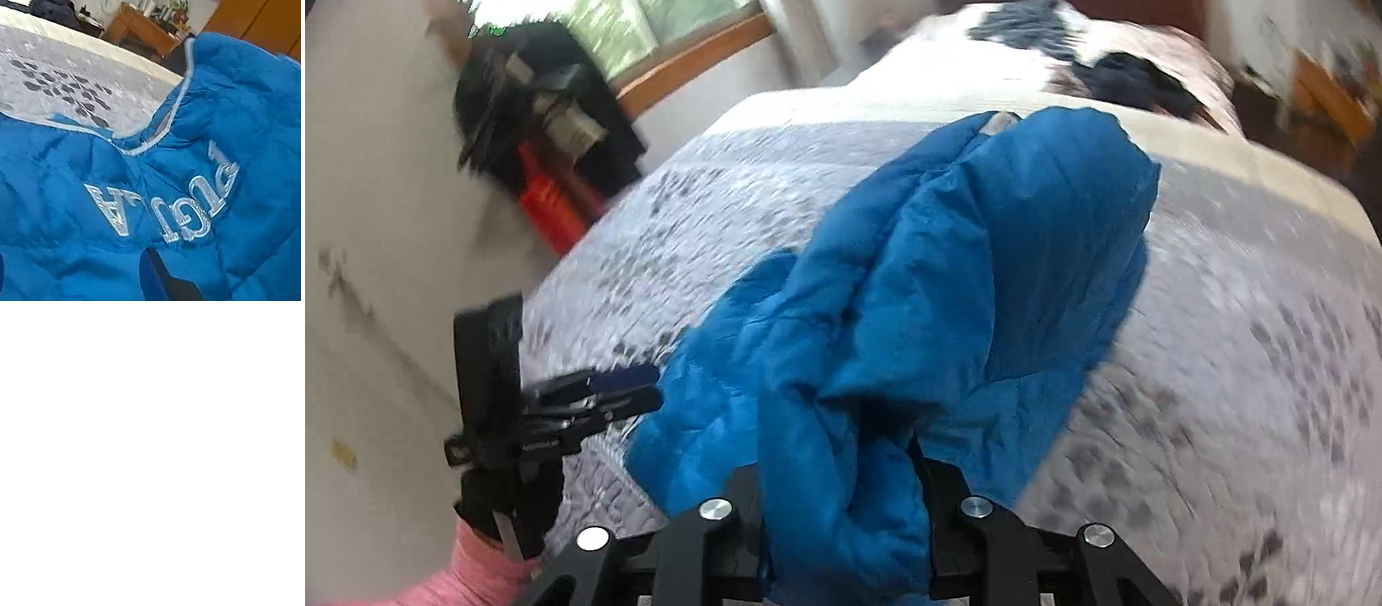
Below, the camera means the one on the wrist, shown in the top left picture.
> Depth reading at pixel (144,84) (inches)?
28.2 inches
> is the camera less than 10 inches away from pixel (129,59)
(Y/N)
N
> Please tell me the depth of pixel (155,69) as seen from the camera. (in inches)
36.9 inches
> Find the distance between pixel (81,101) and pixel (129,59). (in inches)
17.0 inches
